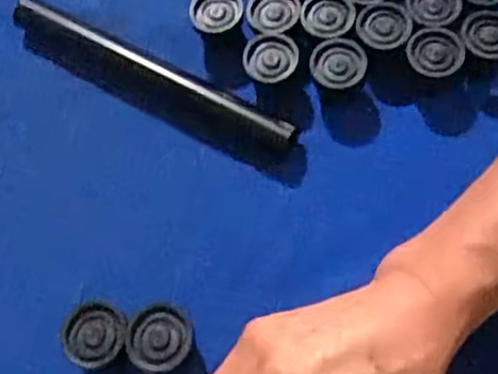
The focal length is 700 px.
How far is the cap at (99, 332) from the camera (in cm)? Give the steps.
Edge pixels: (94, 301), (94, 371)
Real size ≈ 3.9 cm
Apparent size = 371 - 301 = 70 px
Depth = focal length × real size / apparent size = 700 × 3.9 / 70 = 39.0 cm
